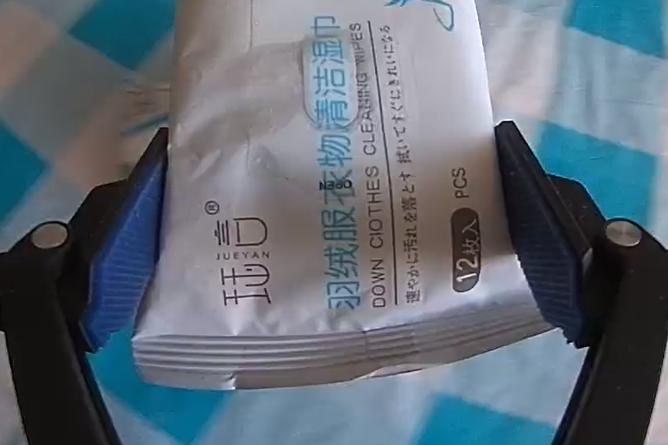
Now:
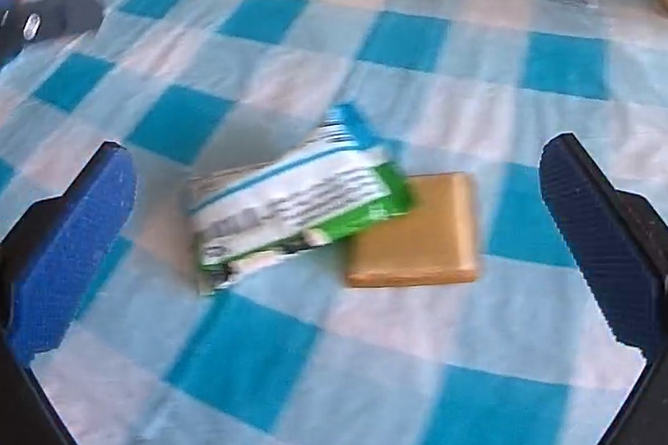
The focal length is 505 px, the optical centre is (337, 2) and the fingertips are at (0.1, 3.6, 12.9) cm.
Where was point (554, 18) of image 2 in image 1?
out of view
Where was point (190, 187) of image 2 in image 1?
[127, 102]
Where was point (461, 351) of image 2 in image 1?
[457, 377]
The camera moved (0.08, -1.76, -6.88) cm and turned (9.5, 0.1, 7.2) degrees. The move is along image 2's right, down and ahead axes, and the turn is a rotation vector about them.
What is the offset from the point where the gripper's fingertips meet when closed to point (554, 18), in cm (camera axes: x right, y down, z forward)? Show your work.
Same point in image 1: out of view, so can't triangulate
Depth: about 34.0 cm
Right of the camera: about 15.6 cm
Down from the camera: about 1.1 cm
From the fingertips = (right, down, depth) - fingertips = (15.6, 1.1, 34.0) - (0.1, 3.6, 12.9) = (15.5, -2.5, 21.1) cm
Is that point where the fingertips would close? no
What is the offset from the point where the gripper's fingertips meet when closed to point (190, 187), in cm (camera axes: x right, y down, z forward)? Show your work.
Same point in image 1: (127, 102)
Lens distortion: large, but it mostly cancels out here
Corrected for the turn = (127, 102) rotated by (-9.5, -0.1, -7.2) degrees = (135, 220)
Parallax in x = 135 - 190 = -55 px
Pixels from centre = 135 - 337 = -202 px
Depth = (focal length * move right - pixels from centre * move ahead) / parallax = (505 * 0.08 - (-202) * (-6.88)) / (-55) = (40.4 - 1389.76) / (-55) = -1349.36 / (-55) = 24.5 cm
Right of the camera: about -7.7 cm
Down from the camera: about 9.8 cm
From the fingertips = (right, down, depth) - fingertips = (-7.7, 9.8, 24.5) - (0.1, 3.6, 12.9) = (-7.8, 6.2, 11.6) cm
Is that point where the fingertips would close? no
